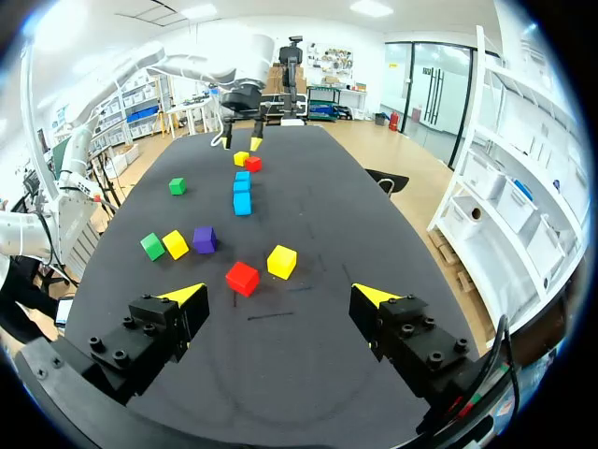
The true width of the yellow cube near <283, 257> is 4 cm.
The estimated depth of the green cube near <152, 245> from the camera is 27 cm.
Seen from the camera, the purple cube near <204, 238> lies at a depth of 28 cm.
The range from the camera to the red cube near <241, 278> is 23 cm.
